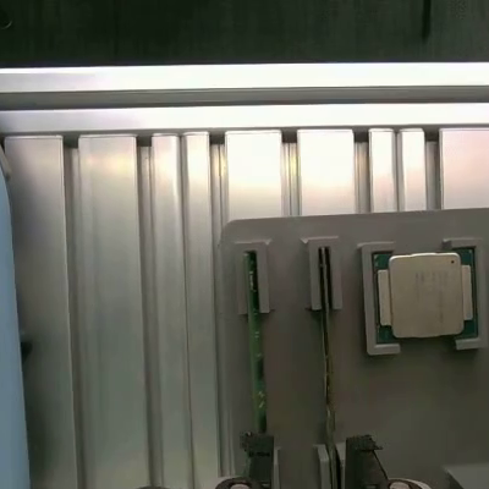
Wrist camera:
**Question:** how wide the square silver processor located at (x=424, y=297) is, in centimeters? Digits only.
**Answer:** 3.8

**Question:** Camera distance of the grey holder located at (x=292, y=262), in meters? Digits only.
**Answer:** 0.259

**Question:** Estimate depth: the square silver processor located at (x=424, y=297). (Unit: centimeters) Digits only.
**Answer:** 24.8

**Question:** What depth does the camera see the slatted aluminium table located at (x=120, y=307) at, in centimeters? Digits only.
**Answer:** 26.3

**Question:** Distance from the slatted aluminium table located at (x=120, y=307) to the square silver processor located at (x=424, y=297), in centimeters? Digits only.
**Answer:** 16.3

